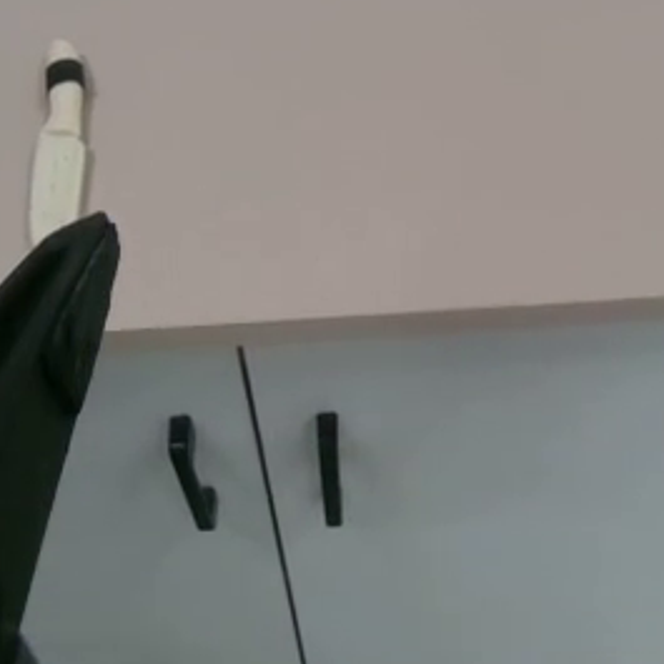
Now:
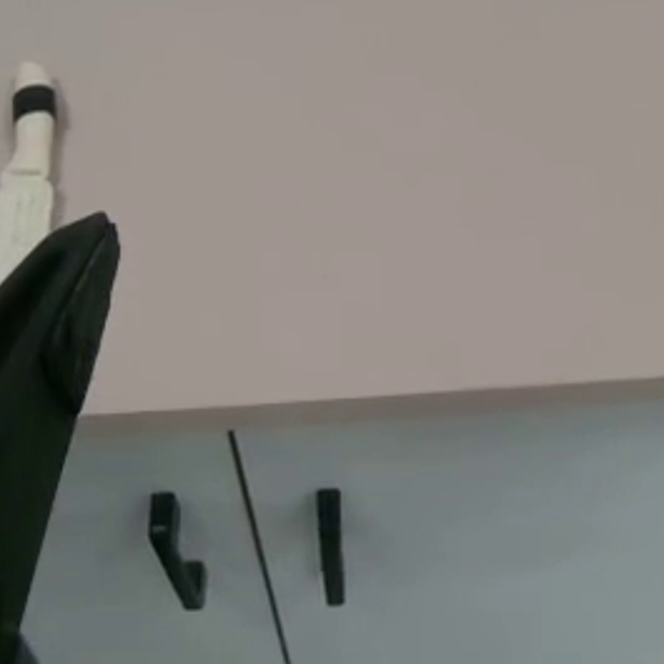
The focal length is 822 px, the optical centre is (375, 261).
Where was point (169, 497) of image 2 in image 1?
[185, 420]
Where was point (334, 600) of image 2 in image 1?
[332, 520]
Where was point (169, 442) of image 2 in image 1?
[187, 363]
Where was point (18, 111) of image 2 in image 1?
[51, 81]
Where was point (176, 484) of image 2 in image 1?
[192, 408]
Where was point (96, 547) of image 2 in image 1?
[120, 469]
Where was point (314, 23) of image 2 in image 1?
[312, 4]
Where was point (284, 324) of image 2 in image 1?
[287, 256]
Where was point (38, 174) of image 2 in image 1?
[72, 134]
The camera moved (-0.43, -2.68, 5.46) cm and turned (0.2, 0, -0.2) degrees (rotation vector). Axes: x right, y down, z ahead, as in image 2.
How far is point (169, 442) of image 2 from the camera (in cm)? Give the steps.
Same point in image 1: (187, 363)
Lens distortion: small
Without the rotation = (187, 363) rotated by (-0.2, 0, 0.2) degrees = (187, 365)
Parallax in y = 365 - 442 = -77 px
Pixels from centre = 365 - 261 = 104 px
Depth = (focal length * move down - pixels from centre * move ahead) / parallax = (822 * (-2.68) - 104 * 5.46) / (-77) = (-2202.96 - 567.84) / (-77) = -2770.8 / (-77) = 36.0 cm
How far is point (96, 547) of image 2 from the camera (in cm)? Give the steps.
Same point in image 1: (120, 469)
Lens distortion: small
Without the rotation = (120, 469) rotated by (-0.2, 0, 0.2) degrees = (119, 471)
Parallax in y = 471 - 547 = -76 px
Pixels from centre = 471 - 261 = 210 px
Depth = (focal length * move down - pixels from centre * move ahead) / parallax = (822 * (-2.68) - 210 * 5.46) / (-76) = (-2202.96 - 1146.6) / (-76) = -3349.56 / (-76) = 44.1 cm
